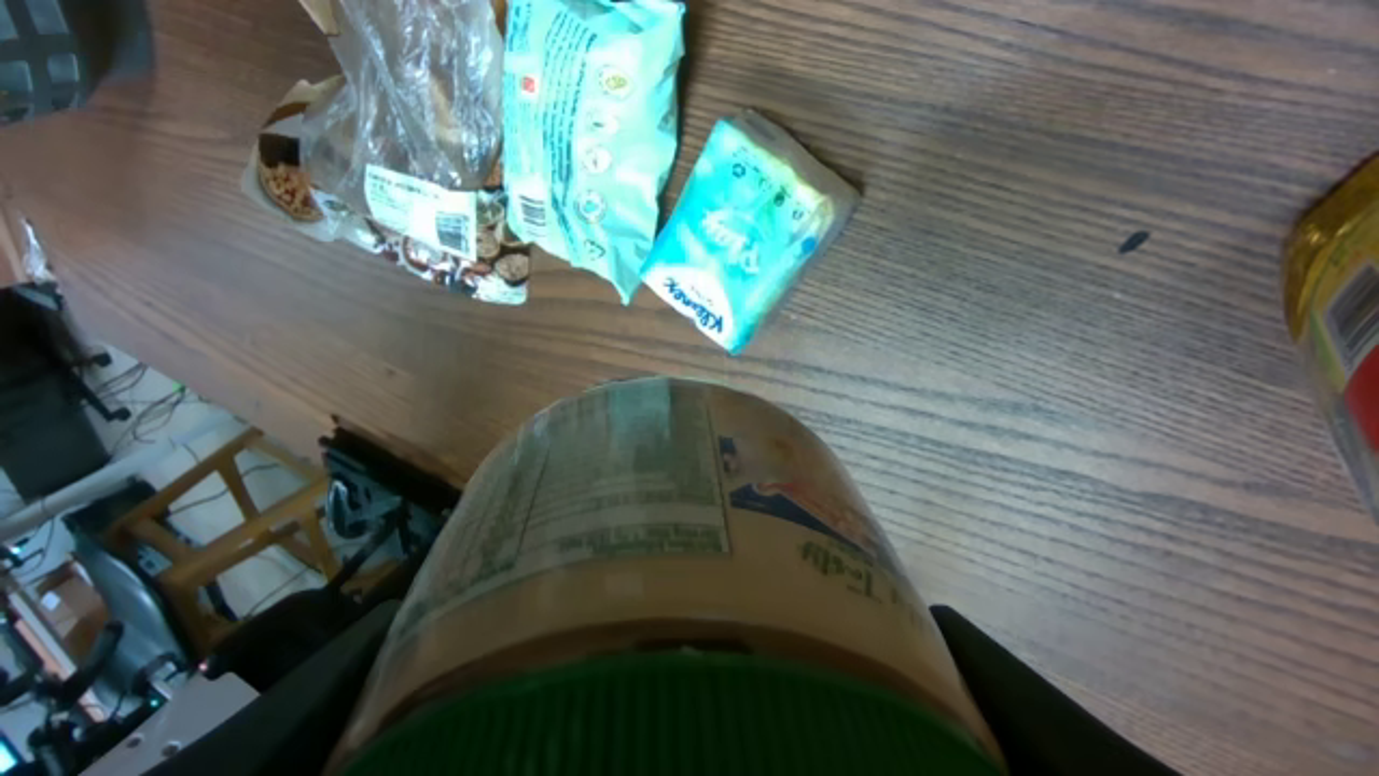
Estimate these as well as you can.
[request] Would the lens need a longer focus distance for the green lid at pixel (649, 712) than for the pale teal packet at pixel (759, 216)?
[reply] No
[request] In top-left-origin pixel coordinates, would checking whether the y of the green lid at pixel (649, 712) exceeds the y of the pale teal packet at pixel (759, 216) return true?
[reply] Yes
